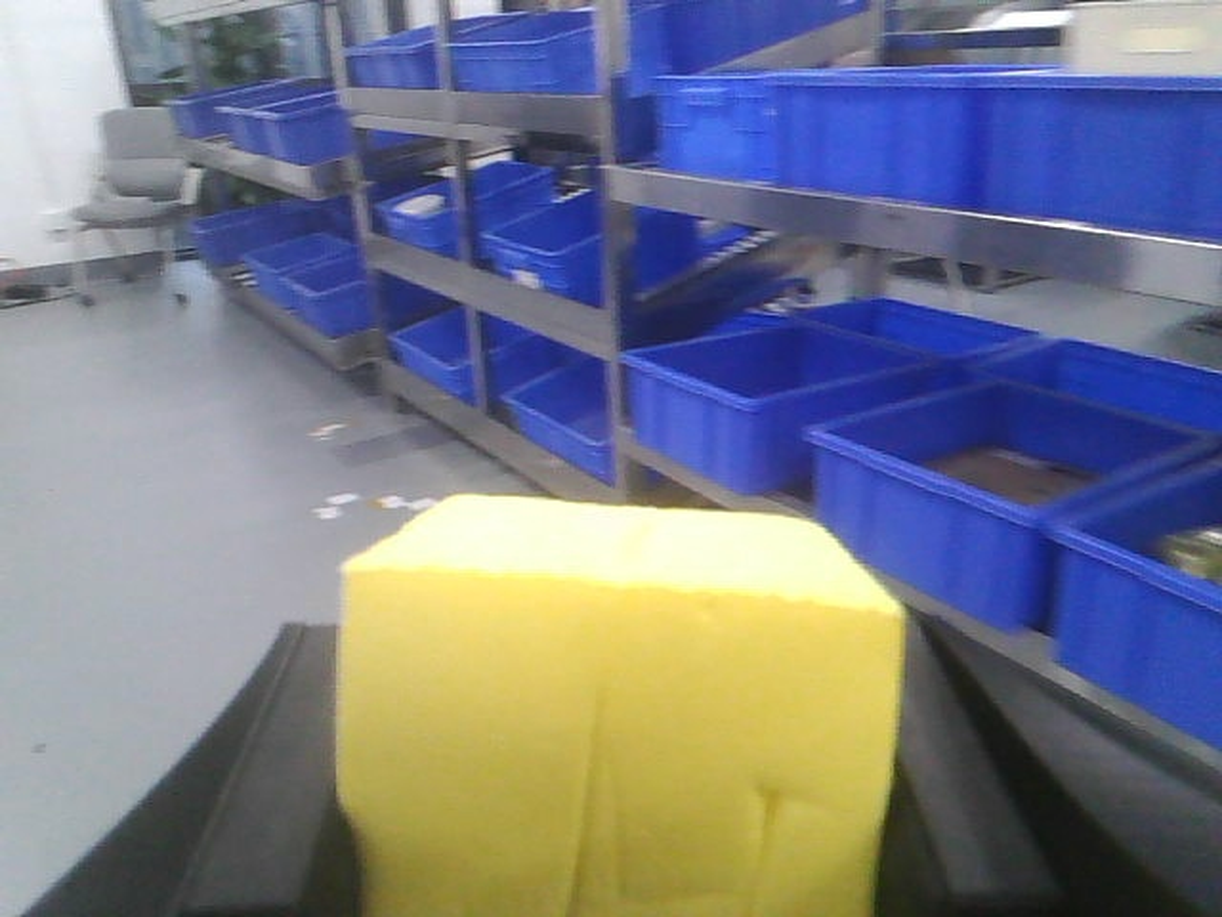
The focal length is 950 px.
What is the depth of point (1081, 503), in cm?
111.0
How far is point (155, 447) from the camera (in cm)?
307.3
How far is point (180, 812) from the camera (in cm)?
8.1
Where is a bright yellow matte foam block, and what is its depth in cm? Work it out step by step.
Pixel: (623, 705)
Opposite edges: (337, 705), (898, 705)
Span in the image = 898 - 337 = 561 px
Actual span ≈ 5.0 cm
Depth = focal length × actual span / span in the image = 950 × 5.0 / 561 = 8.5 cm
